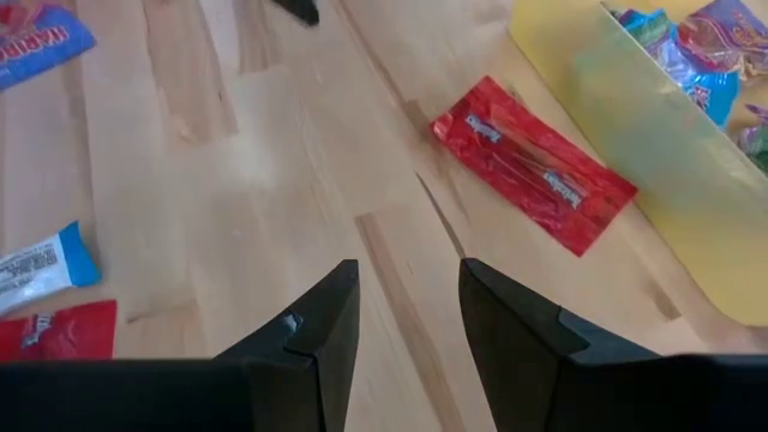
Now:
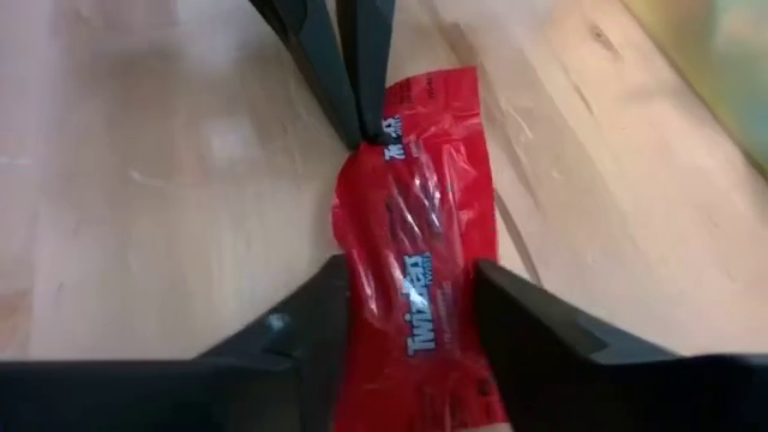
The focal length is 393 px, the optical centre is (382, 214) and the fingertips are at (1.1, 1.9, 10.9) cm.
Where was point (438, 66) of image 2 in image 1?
[405, 134]
